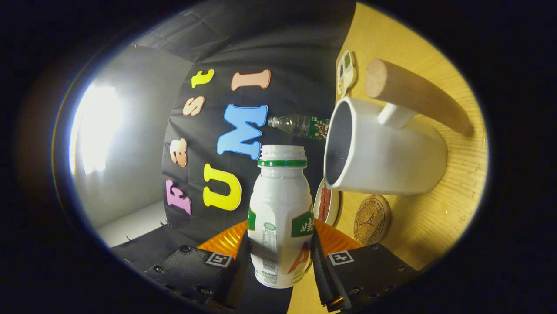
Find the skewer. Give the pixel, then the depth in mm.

No skewer in this image

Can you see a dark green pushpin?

No

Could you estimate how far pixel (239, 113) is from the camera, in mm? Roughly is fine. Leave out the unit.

811

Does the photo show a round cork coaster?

Yes

